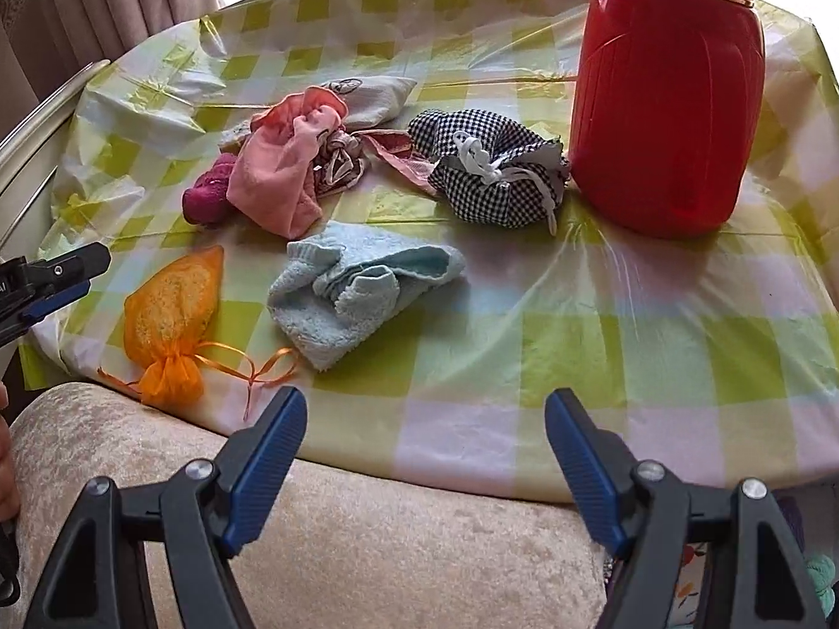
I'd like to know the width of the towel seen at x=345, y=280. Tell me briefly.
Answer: Somewhere near 3.6 in.
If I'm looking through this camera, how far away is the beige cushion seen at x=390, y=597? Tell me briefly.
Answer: Depth: 4.0 in.
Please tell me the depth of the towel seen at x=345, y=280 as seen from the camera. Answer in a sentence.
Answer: It's about 8.2 in away.
